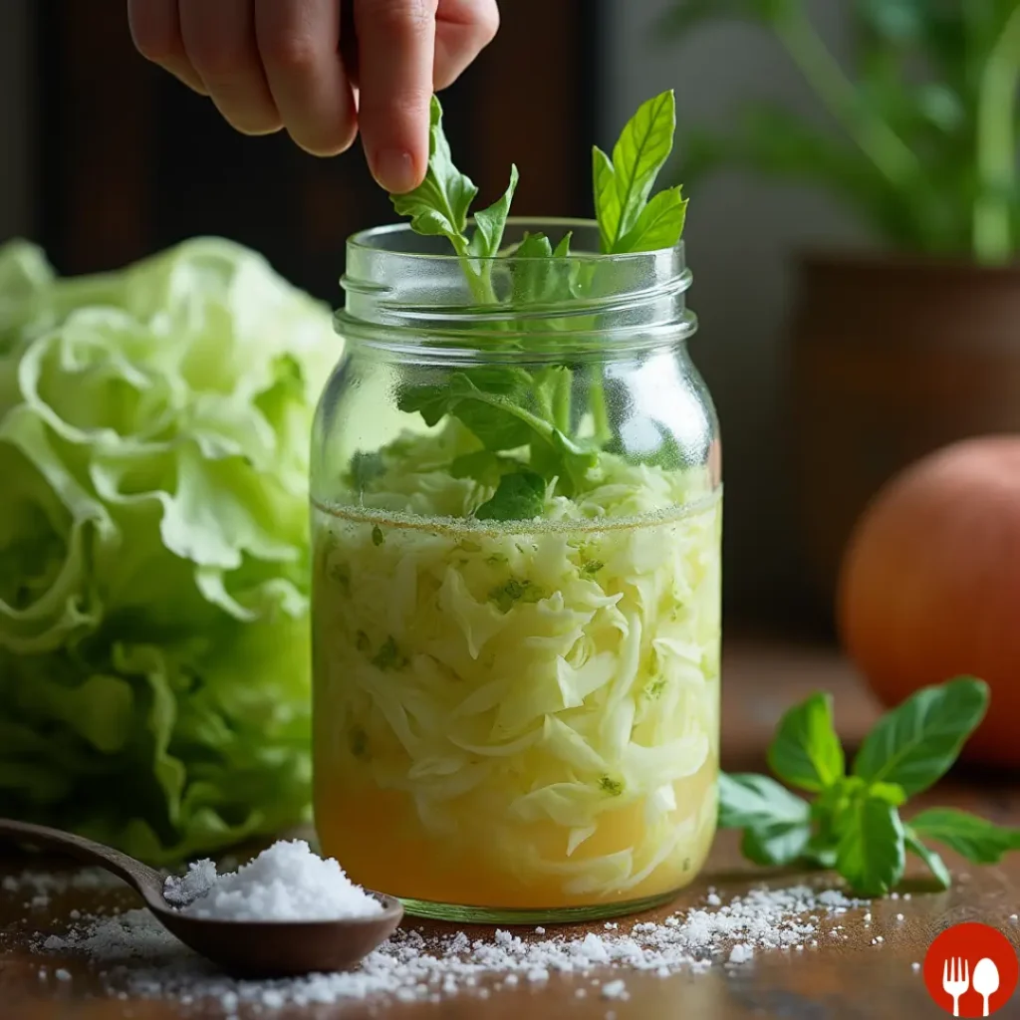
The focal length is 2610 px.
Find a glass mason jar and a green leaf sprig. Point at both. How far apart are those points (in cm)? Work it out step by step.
Glass mason jar: pixel (515, 583), depth ≈ 59.8 cm
Green leaf sprig: pixel (539, 279), depth ≈ 60.2 cm
Gap across the image ≈ 7.0 cm
Depth gap = 60.2 - 59.8 = 0.4 cm
Total distance = √(gap across the image² + depth gap²) = √(7.0² + 0.4²) = 7.0 cm
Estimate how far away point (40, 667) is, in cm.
66.3
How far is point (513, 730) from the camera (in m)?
0.601
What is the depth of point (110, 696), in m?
0.657
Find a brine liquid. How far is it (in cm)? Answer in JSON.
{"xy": [518, 706], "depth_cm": 59.9}
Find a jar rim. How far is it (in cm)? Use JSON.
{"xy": [512, 222], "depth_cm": 66.3}
